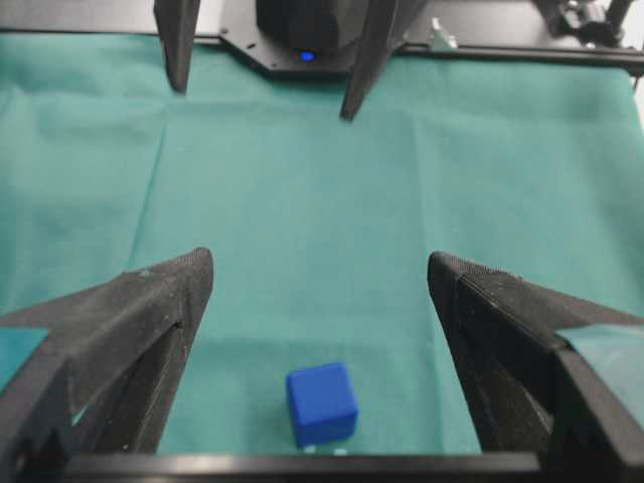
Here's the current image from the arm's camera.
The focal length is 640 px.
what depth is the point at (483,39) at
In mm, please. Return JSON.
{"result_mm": 697}
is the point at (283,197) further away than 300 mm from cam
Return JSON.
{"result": true}
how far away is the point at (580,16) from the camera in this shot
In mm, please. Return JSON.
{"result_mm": 730}
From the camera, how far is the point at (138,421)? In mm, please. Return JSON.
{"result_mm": 126}
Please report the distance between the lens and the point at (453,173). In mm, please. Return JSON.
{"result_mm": 568}
